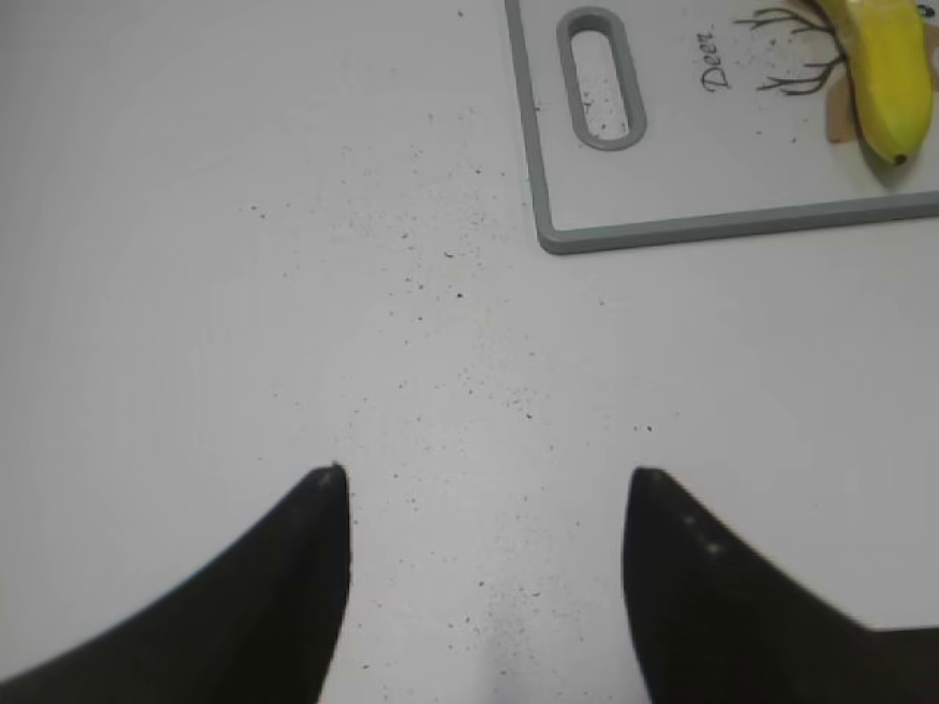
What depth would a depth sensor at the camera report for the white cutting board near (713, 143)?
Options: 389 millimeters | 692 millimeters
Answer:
389 millimeters
